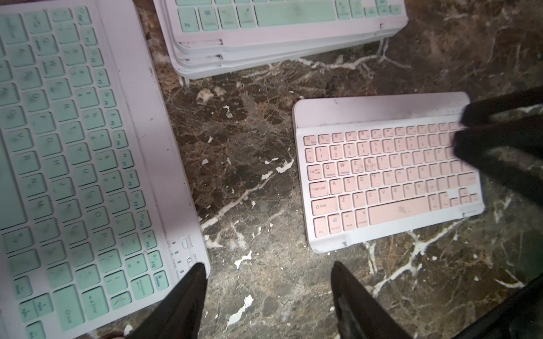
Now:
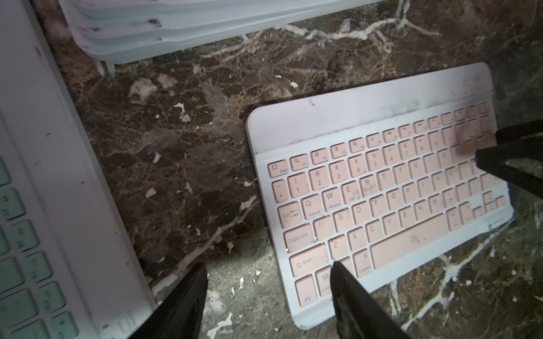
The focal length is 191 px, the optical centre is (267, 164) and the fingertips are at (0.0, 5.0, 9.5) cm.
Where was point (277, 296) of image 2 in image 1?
[284, 244]
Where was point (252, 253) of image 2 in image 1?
[267, 211]
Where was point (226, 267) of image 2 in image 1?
[249, 218]
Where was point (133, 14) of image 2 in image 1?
[209, 51]
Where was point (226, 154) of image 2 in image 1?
[254, 141]
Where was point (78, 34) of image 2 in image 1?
[175, 62]
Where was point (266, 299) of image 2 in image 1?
[275, 244]
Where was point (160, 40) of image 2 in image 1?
[220, 66]
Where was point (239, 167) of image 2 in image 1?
[262, 150]
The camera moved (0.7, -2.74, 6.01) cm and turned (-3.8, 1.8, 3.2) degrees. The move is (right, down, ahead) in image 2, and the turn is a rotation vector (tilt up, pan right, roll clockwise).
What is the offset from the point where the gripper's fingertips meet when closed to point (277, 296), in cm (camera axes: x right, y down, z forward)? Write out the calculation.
In image 1: (284, 244)
Lens distortion: small
Without the rotation = (284, 244) rotated by (3.8, -1.8, -3.2) degrees = (282, 228)
Shift in y = 228 − 296 = -68 px
Pixels from centre = 228 − 164 = 64 px
Depth = (focal length × move down − pixels from centre × move ahead) ÷ shift = (191 × (-2.74) − 64 × 6.01) ÷ (-68) = (-523.34 − 384.64) ÷ (-68) = -907.98 ÷ (-68) = 13.4 cm
Right of the camera ≈ 0.7 cm
Down from the camera ≈ 8.7 cm
From the fingertips = (right, down, depth) − fingertips = (0.7, 8.7, 13.4) − (0.0, 5.0, 9.5) = (0.7, 3.7, 3.9) cm
Would the fingertips close on that exact spot? no
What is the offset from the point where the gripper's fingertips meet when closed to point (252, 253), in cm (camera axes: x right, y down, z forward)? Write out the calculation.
In image 1: (267, 211)
Lens distortion: small
Without the rotation = (267, 211) rotated by (3.8, -1.8, -3.2) degrees = (263, 198)
Shift in y = 198 − 253 = -55 px
Pixels from centre = 198 − 164 = 34 px
Depth = (focal length × move down − pixels from centre × move ahead) ÷ shift = (191 × (-2.74) − 34 × 6.01) ÷ (-55) = (-523.34 − 204.34) ÷ (-55) = -727.68 ÷ (-55) = 13.2 cm
Right of the camera ≈ -1.0 cm
Down from the camera ≈ 5.8 cm
From the fingertips = (right, down, depth) − fingertips = (-1.0, 5.8, 13.2) − (0.0, 5.0, 9.5) = (-1.0, 0.8, 3.7) cm
Would the fingertips close on that exact spot? no
